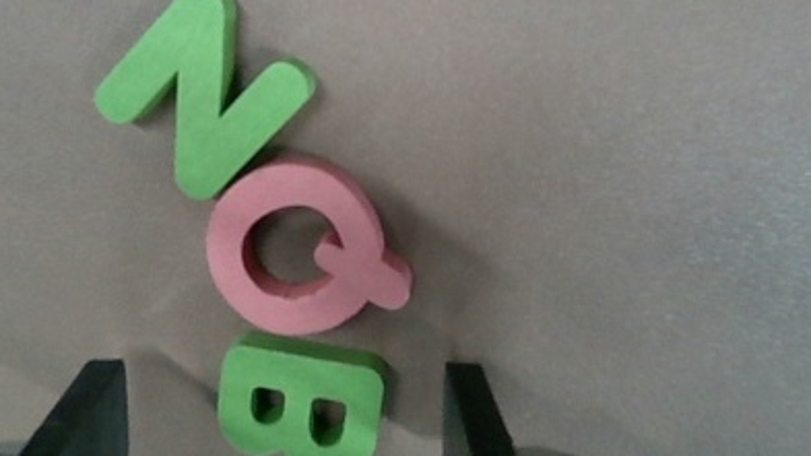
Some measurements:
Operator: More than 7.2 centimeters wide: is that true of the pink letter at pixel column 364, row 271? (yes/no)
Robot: no
